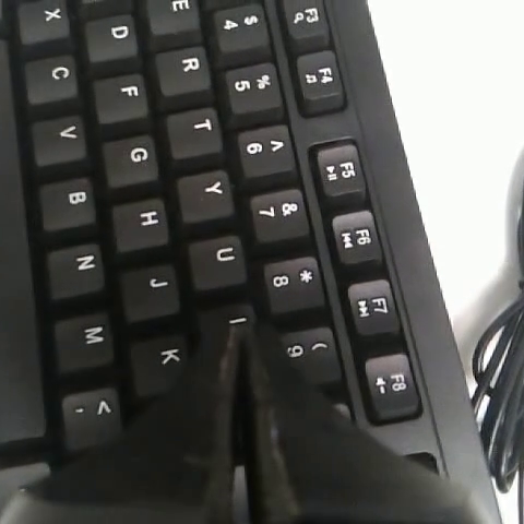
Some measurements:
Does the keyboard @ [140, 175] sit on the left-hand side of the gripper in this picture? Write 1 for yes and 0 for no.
1

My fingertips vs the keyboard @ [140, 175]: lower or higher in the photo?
lower

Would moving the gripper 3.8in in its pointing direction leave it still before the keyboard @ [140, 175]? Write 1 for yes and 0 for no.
0

